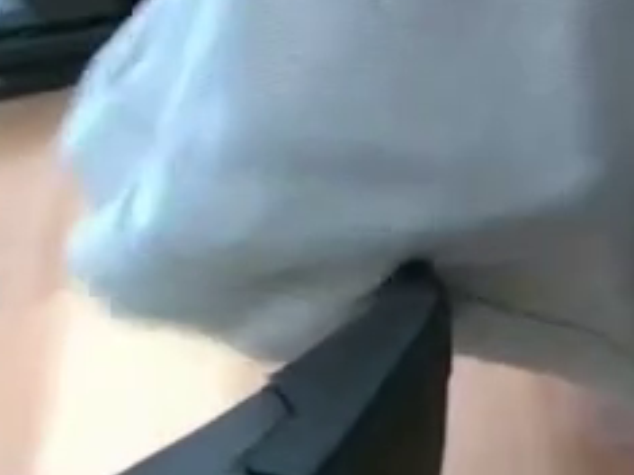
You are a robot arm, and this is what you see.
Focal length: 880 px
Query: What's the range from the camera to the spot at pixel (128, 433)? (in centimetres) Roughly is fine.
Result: 22 cm.
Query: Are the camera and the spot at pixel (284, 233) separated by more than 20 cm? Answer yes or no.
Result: No.
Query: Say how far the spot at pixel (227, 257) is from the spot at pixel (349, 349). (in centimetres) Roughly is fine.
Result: 3 cm.
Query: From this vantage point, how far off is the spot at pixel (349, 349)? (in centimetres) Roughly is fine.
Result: 9 cm.
